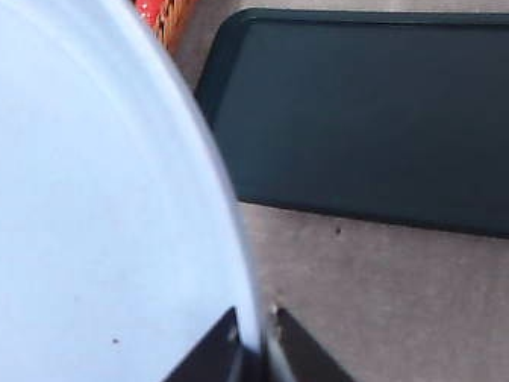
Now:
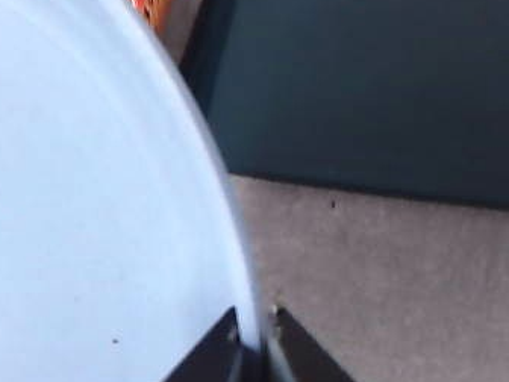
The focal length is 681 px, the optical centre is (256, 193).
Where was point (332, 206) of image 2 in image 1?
[337, 233]
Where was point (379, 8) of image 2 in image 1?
[383, 46]
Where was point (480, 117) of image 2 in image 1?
[479, 150]
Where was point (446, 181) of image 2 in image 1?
[446, 209]
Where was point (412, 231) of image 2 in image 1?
[414, 257]
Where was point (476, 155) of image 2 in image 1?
[475, 185]
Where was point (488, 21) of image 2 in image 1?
[486, 61]
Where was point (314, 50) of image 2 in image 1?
[320, 85]
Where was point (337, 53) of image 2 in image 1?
[342, 88]
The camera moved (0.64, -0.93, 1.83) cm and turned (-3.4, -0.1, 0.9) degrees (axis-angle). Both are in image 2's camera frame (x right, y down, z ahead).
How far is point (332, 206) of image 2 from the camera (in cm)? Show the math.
Same point in image 1: (337, 233)
Lens distortion: small
Corrected for the turn = (337, 233) rotated by (3.4, 0.1, -0.9) degrees = (338, 191)
Shift in y = 191 - 206 = -15 px
Pixels from centre = 191 - 193 = -2 px
Depth = (focal length × move down - pixels from centre × move ahead) / shift = (681 × (-0.93) - (-2) × 1.83) / (-15) = (-633.33 - (-3.66)) / (-15) = -629.67 / (-15) = 42.0 cm
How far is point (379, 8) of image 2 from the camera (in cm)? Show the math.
Same point in image 1: (383, 46)
Lens distortion: small
Corrected for the turn = (383, 46) rotated by (3.4, 0.1, -0.9) degrees = (383, 1)
Shift in y = 1 - 8 = -7 px, too small to triangulate
Estimated depth ≈ 46.3 cm
